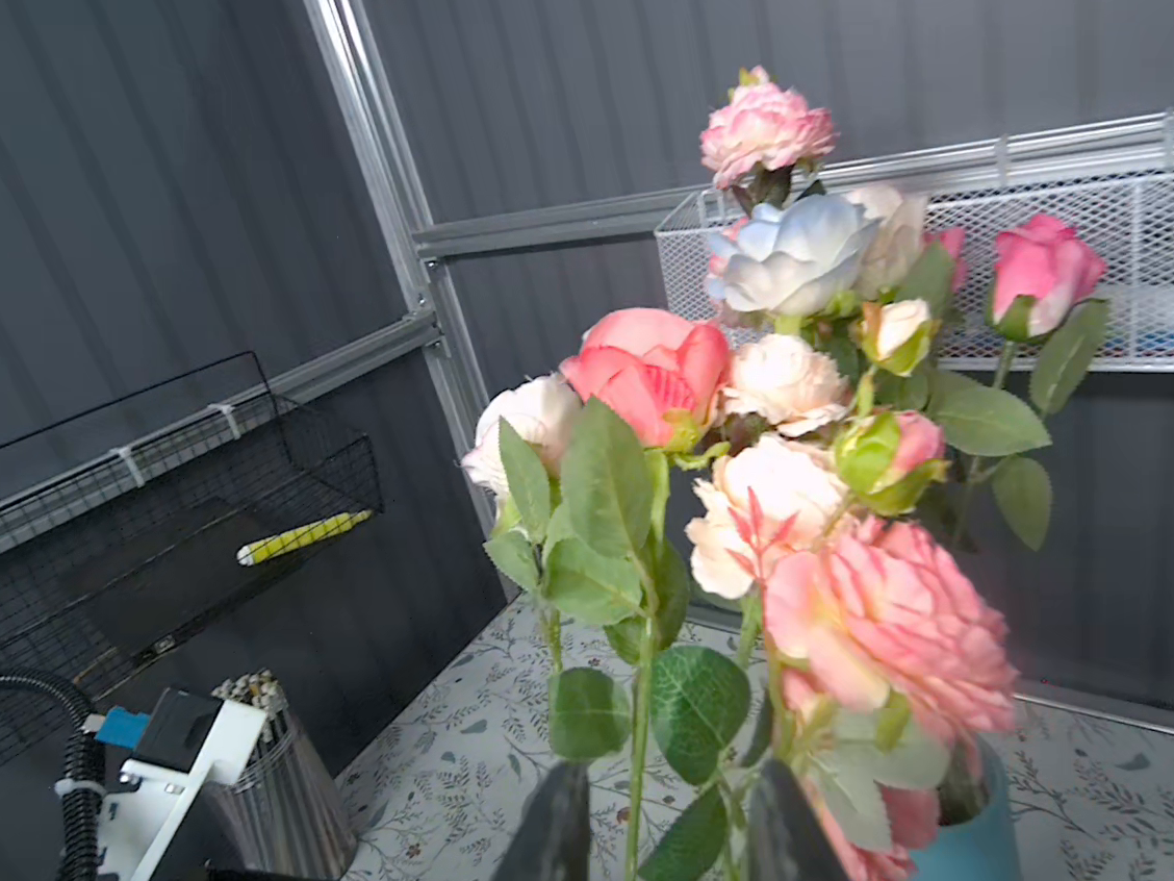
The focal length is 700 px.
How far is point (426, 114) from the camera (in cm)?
81.4
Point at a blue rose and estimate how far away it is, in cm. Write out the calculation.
Position in the image: (786, 262)
Edges: (711, 253), (860, 257)
Size in the image = √((860 − 711)² + (257 − 253)²) = 149 px
Real size ≈ 7.1 cm
Distance from the camera = focal length × real size ÷ size in the image = 700 × 7.1 ÷ 149 = 33.4 cm
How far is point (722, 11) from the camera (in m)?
0.59
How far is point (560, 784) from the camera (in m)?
0.09
